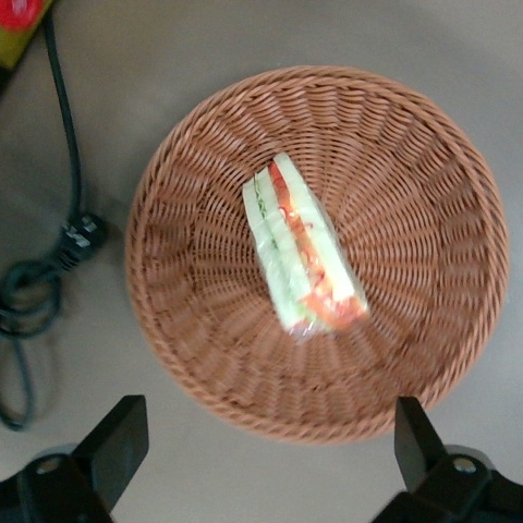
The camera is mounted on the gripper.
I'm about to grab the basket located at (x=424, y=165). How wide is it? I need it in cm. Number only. 28.8
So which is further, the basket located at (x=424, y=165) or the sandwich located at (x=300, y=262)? basket
